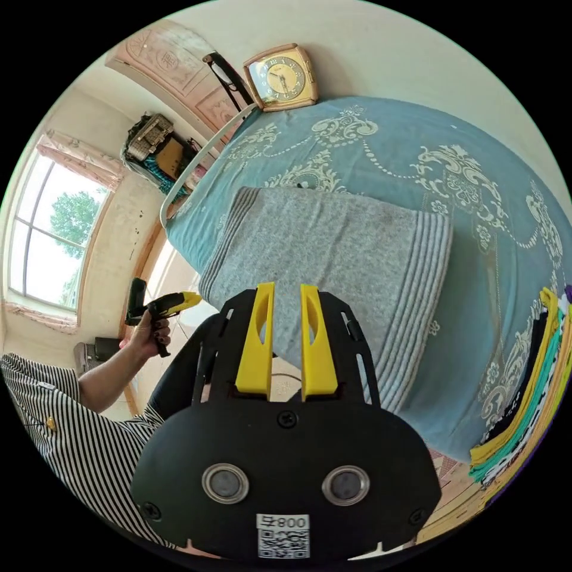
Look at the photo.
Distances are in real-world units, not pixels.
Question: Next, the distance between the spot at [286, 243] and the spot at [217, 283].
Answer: ~16.3 cm.

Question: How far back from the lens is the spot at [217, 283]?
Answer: ~32.6 cm.

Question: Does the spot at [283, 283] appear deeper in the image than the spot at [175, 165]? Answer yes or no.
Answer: No.

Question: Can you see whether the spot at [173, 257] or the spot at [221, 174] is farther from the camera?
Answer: The spot at [173, 257].

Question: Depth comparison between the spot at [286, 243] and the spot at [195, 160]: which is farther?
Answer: The spot at [195, 160].

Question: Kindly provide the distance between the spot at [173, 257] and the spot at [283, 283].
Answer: ~187.5 cm.

